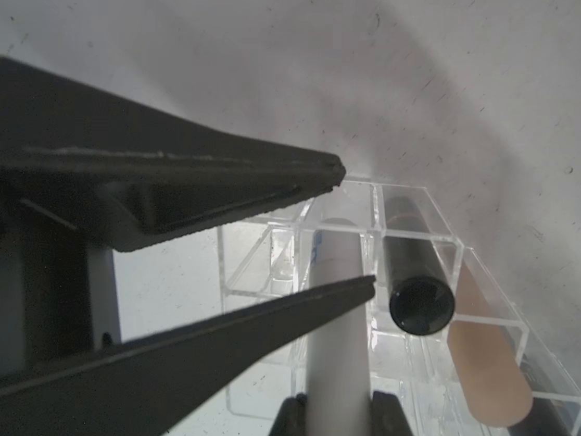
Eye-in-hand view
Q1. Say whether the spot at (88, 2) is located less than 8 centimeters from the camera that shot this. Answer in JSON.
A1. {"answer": false}

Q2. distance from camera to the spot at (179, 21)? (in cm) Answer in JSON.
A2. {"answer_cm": 16.7}

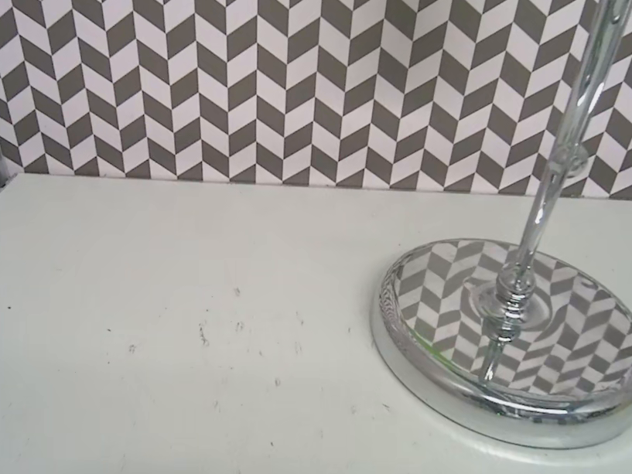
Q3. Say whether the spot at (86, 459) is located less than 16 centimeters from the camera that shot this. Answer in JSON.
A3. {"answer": false}

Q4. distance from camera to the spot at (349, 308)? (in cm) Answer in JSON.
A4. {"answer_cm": 34.1}

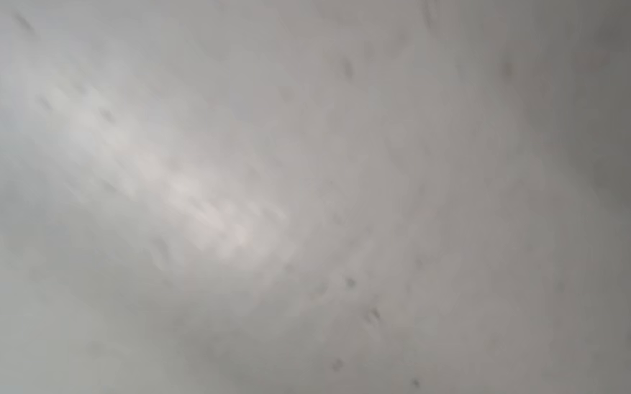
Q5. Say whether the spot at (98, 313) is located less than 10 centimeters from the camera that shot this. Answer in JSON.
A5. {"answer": true}

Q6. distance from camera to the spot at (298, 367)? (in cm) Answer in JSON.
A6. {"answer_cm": 7.4}

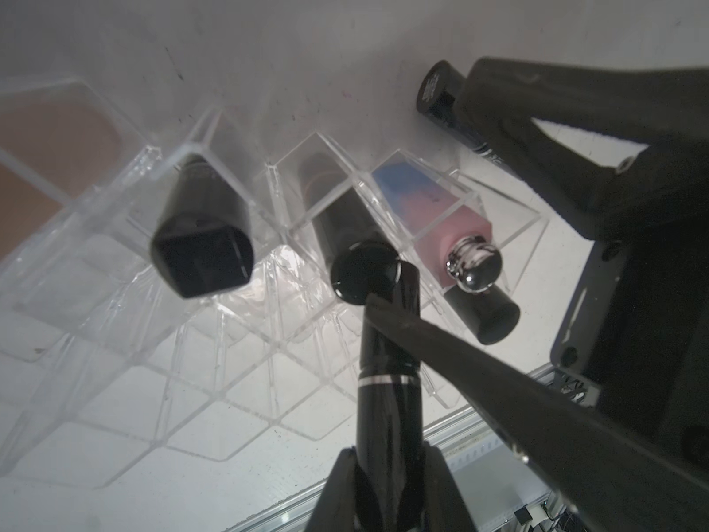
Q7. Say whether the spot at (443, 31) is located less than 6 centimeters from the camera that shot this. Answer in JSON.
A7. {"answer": false}

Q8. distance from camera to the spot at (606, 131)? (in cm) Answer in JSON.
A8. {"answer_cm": 6.8}

